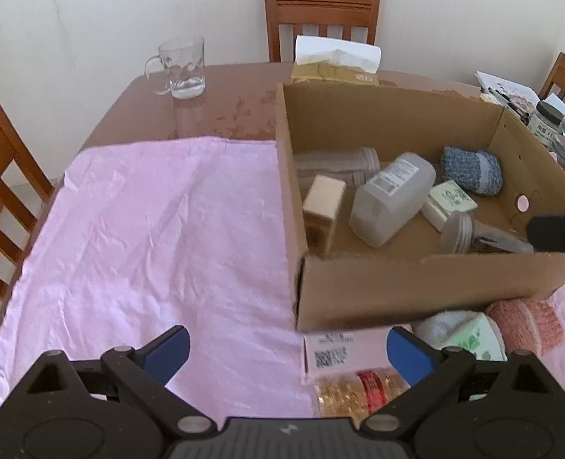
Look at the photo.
farther of the surface at <259, 201> and the pink knit roll near <525, 319>: surface at <259, 201>
the white bottle near <391, 199> distance from viewpoint (cm): 25.6
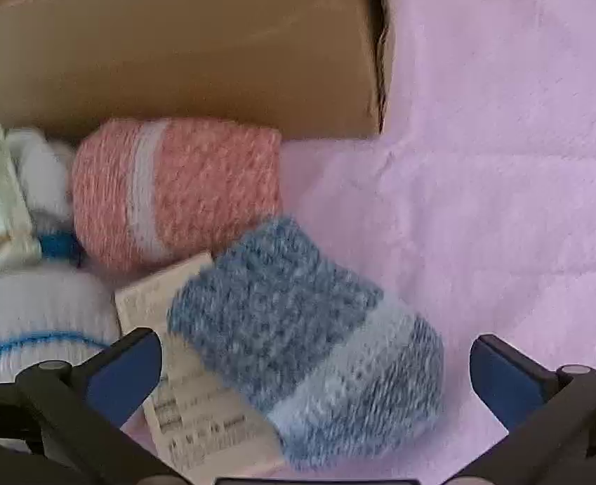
farther of the paper tag near <188, 389> and the surface at <104, 384>: paper tag near <188, 389>
the white sock near <20, 326> distance from viewpoint (cm): 15.4
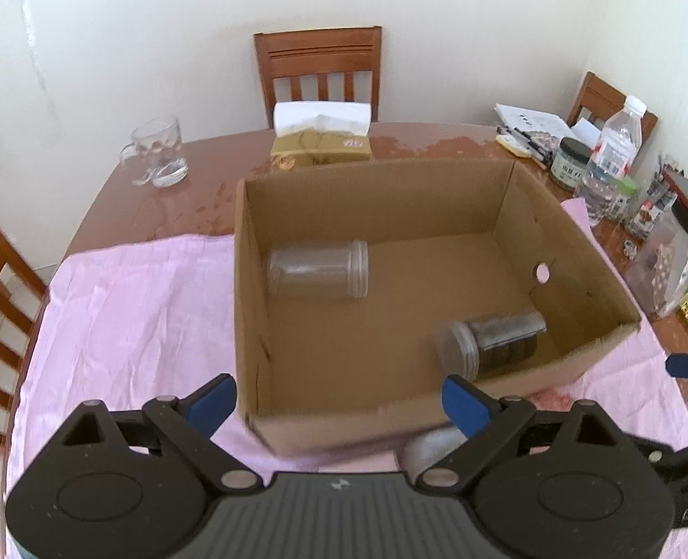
farther of the round wooden worktop near <435, 142> and the pink cloth near <128, 310>: round wooden worktop
the cardboard box near <587, 263> distance from viewpoint (cm): 24.8
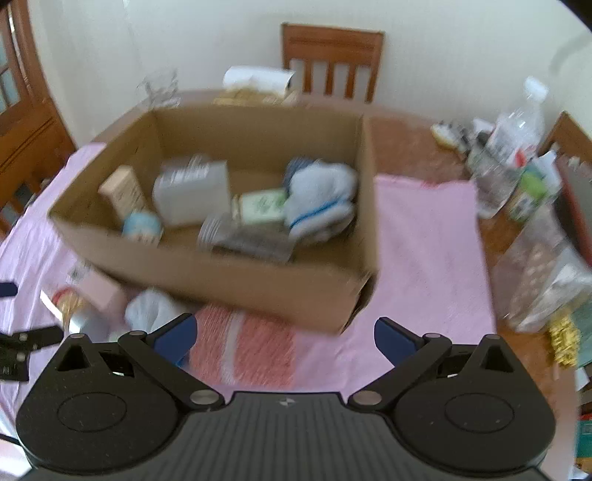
farther of the pink knit sock near <244, 348> and the surface at <141, 368>: pink knit sock near <244, 348>
the surface at <175, 157> distance from viewpoint (cm): 36.9
